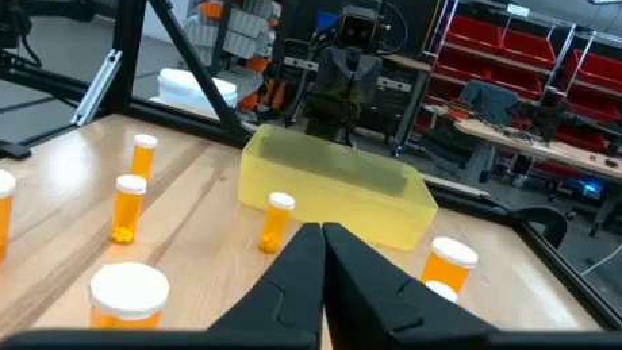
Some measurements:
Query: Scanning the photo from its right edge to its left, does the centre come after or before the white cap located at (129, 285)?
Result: Before.
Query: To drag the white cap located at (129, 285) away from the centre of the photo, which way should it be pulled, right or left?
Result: Left.
